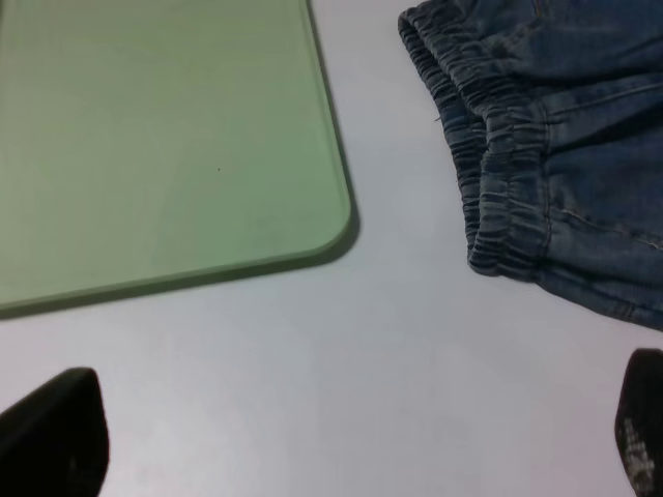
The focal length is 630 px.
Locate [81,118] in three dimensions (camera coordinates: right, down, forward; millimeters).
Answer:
(-188, -96, 476)

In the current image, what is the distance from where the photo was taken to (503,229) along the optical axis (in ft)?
1.254

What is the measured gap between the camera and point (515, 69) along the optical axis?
446mm

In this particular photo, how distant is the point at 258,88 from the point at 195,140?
66 millimetres

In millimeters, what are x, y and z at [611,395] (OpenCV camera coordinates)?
(156, 83, 356)

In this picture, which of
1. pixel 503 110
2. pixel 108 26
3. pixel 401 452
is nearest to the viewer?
pixel 401 452

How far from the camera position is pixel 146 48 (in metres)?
0.511

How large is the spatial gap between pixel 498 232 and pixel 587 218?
62 mm

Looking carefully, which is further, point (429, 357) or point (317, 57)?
point (317, 57)

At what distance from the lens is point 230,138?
0.461m

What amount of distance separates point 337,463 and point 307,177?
19.3cm

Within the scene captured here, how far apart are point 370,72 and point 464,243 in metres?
0.166

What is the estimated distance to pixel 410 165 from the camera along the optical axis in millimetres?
444

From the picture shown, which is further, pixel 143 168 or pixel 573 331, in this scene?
pixel 143 168

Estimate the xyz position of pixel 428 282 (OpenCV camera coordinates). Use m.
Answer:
(0.061, 0.022, 0.397)

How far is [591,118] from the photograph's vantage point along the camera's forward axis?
42.6 cm

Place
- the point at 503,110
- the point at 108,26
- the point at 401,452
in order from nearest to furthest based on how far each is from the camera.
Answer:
the point at 401,452 → the point at 503,110 → the point at 108,26

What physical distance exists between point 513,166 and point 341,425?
7.60 inches

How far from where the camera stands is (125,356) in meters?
0.380

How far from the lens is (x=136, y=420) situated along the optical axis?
360mm

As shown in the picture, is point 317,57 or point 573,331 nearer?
point 573,331

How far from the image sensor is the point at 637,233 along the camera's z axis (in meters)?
0.398

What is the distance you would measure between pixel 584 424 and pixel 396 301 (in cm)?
12.4
